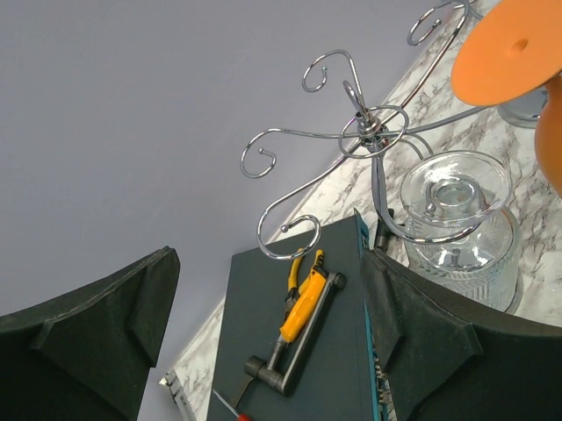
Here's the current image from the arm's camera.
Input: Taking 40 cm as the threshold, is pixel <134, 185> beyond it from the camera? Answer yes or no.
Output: Yes
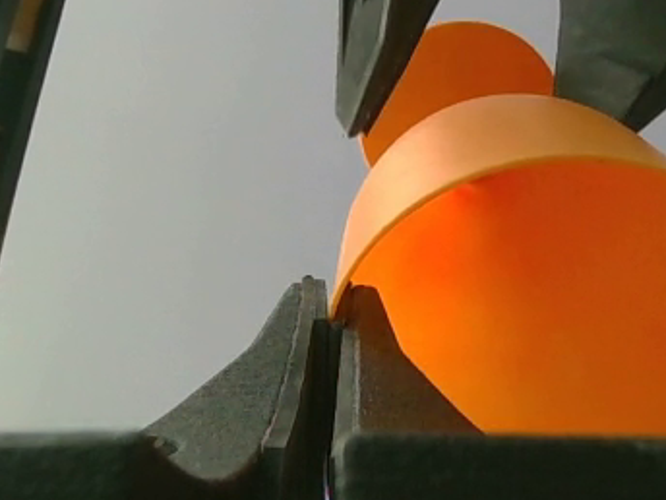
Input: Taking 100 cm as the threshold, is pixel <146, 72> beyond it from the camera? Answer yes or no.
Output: No
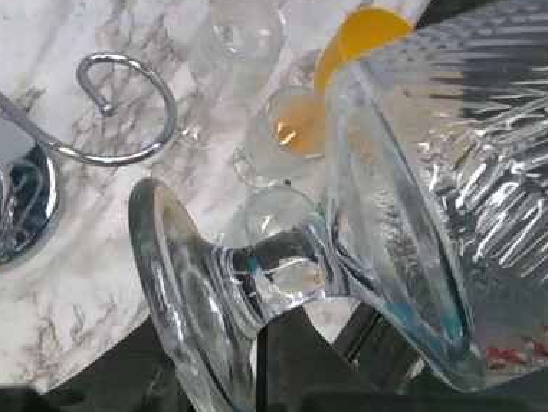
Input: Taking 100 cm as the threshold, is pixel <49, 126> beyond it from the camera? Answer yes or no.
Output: No
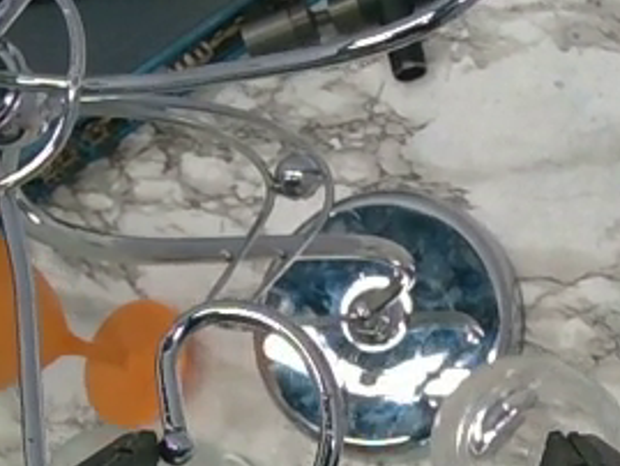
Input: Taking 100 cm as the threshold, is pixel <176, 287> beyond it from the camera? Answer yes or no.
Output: No
